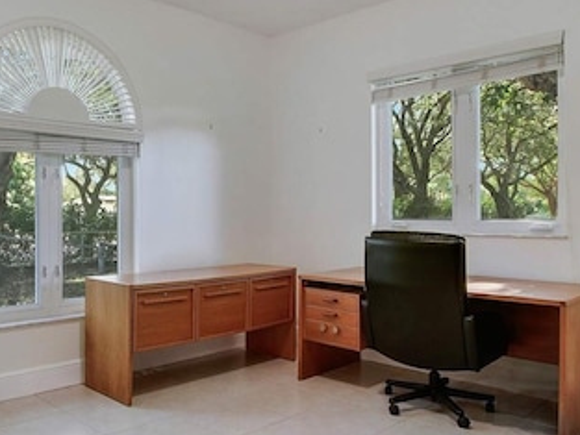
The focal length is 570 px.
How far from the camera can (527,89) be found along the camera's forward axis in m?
3.83

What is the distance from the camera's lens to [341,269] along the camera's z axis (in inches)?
173

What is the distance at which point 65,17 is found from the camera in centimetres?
346

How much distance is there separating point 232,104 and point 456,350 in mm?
2623

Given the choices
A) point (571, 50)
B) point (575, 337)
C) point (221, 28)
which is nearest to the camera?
point (575, 337)

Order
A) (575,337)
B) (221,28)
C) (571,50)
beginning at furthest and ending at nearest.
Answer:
(221,28), (571,50), (575,337)

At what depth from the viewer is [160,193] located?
4082 mm

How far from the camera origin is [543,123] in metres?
3.77

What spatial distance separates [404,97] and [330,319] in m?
1.70

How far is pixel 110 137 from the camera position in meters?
3.69

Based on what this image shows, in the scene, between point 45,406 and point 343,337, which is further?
point 343,337

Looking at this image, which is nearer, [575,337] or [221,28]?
[575,337]

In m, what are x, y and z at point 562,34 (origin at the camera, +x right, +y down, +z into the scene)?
(1.53, -1.06, 3.62)

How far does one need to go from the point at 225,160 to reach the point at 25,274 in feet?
6.17

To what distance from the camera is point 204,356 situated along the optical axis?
434cm

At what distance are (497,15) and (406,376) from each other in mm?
2420

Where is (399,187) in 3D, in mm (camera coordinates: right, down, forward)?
(760, -218, 4357)

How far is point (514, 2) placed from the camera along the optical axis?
3.78m

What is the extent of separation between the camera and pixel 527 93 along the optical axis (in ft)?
12.6

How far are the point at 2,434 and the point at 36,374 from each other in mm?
651

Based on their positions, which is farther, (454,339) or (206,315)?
(206,315)

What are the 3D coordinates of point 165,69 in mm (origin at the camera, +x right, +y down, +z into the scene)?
(-937, -1109, 4131)

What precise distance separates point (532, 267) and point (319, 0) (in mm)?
2283
